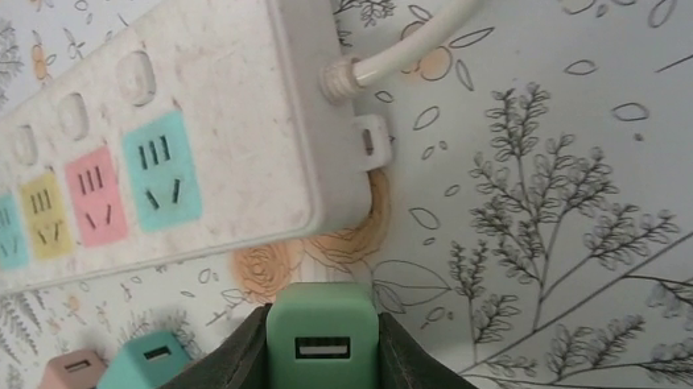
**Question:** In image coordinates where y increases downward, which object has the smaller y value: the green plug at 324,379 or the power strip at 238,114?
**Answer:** the power strip

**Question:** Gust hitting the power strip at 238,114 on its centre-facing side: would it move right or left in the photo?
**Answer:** left

